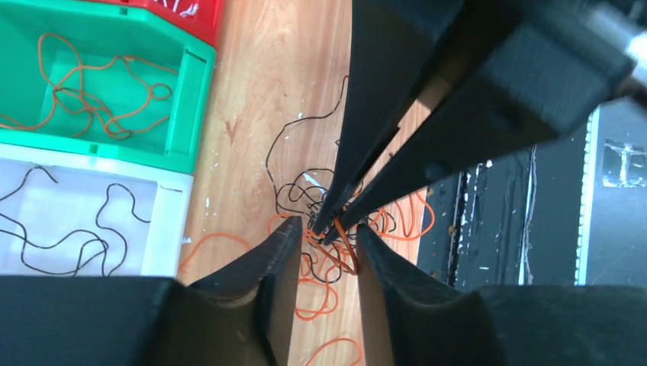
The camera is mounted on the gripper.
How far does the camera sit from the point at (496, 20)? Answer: about 6.5 cm
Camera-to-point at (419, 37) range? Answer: about 6.6 cm
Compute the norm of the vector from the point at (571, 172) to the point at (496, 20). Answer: about 34.0 cm
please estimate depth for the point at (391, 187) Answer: about 11.4 cm
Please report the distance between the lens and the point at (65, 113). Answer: about 32.1 cm
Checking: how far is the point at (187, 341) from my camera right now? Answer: about 3.8 cm
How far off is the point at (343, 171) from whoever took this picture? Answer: about 12.2 cm
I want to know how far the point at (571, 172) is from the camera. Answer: about 33.0 cm
